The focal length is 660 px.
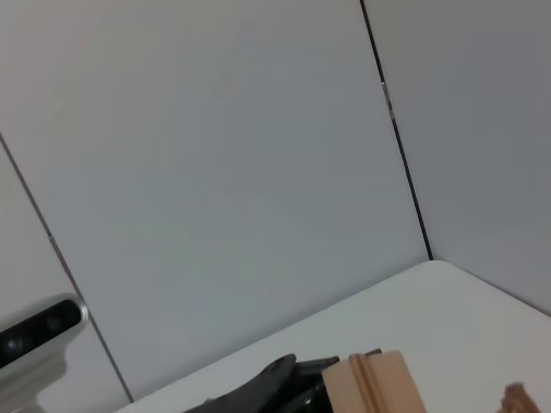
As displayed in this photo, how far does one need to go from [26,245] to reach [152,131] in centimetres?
17.6

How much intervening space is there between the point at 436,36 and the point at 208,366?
44.3 cm

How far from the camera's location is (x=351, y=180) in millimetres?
759

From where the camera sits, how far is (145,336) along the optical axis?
0.748 meters

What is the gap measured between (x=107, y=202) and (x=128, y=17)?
0.614ft

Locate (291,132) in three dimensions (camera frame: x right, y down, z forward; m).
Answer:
(0.018, -0.081, 0.721)

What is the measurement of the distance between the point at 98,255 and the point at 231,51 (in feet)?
0.843

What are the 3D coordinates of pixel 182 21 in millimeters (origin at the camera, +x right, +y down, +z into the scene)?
(-91, -181, 651)

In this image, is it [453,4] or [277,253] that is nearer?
[453,4]

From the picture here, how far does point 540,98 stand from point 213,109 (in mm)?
315

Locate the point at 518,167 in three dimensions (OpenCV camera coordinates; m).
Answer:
(0.216, -0.035, 0.596)

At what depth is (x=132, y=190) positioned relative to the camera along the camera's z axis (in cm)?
69.4

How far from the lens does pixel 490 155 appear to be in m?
0.624

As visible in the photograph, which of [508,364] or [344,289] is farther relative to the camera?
[344,289]

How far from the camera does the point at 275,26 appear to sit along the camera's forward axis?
0.680m

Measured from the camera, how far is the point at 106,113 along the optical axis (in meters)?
0.661

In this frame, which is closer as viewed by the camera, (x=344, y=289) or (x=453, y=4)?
(x=453, y=4)

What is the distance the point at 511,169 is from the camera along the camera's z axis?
607mm

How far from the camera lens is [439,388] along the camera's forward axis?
1.965 ft

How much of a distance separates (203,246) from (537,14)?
0.407m

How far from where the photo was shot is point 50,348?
9.82 inches
